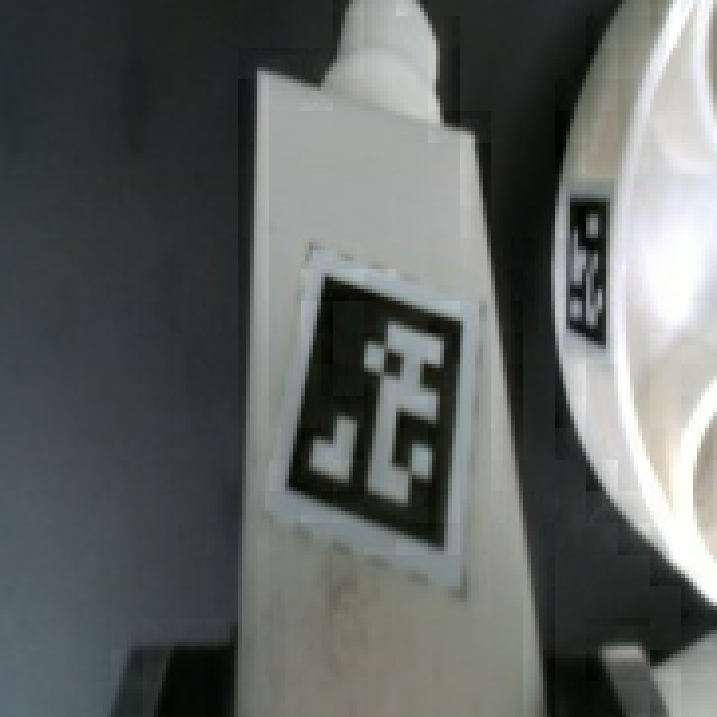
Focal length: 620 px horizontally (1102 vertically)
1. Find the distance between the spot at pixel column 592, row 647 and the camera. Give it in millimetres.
185 mm
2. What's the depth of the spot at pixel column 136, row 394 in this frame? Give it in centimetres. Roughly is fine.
16 cm
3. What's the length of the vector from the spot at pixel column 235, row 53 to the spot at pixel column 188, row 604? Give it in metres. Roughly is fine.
0.08 m
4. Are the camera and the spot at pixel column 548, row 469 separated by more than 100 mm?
yes
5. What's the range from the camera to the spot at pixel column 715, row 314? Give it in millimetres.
175 mm
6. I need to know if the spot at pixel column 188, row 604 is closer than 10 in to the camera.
yes
